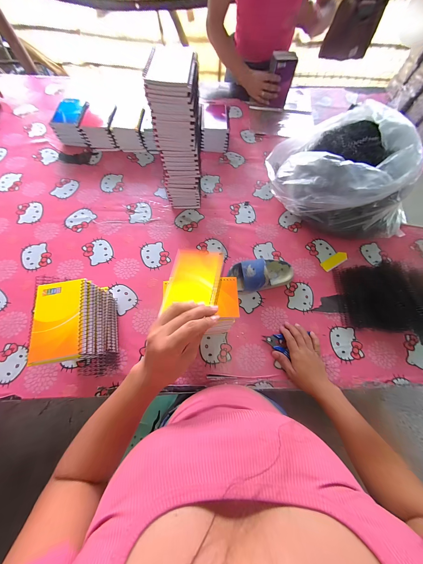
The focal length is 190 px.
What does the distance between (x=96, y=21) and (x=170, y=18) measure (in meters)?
0.435

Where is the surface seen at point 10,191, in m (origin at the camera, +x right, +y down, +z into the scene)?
(-0.634, -0.284, 0.610)

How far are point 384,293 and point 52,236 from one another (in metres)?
0.905

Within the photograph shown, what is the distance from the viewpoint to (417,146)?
1.429ft

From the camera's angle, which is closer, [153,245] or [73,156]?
[153,245]

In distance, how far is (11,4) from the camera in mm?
993

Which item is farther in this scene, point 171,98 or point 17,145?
point 17,145

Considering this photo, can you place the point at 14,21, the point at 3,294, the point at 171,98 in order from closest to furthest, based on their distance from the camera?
the point at 171,98 < the point at 3,294 < the point at 14,21

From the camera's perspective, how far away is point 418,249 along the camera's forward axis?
1.940 ft

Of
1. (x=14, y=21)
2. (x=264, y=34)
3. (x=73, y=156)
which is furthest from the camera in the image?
(x=14, y=21)

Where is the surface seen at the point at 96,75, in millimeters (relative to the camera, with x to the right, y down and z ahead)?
(-735, -1320, 1237)

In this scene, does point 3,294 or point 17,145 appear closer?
point 3,294

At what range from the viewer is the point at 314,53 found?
121.5cm

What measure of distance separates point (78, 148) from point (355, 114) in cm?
86.6

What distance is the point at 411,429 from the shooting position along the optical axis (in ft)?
3.666

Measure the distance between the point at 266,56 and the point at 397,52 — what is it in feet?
3.433

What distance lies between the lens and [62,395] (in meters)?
0.421

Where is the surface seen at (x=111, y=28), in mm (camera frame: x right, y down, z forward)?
(-578, -1474, 1125)

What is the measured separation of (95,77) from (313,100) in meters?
1.345

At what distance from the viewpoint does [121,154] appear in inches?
26.60

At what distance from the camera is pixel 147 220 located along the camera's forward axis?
58.8 cm

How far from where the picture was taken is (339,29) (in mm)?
1119

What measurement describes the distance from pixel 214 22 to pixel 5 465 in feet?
8.212
